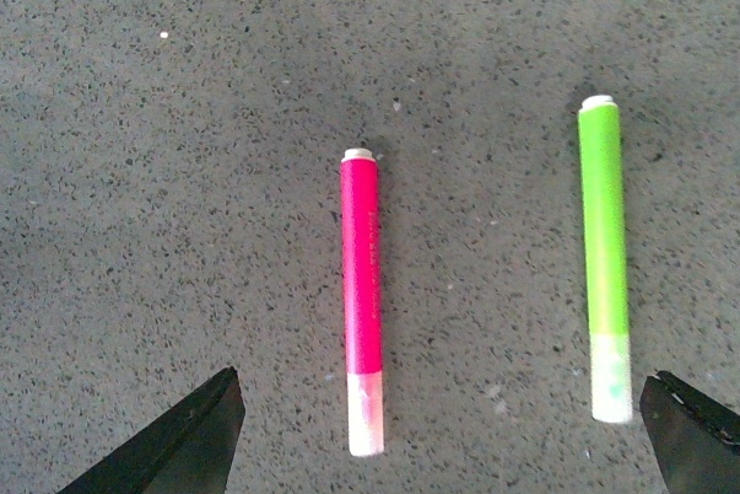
How far apart are the jaw tips and the pink pen located at x=358, y=165?
a: 18.4 centimeters
b: 9.2 centimeters
c: 13.0 centimeters
Answer: c
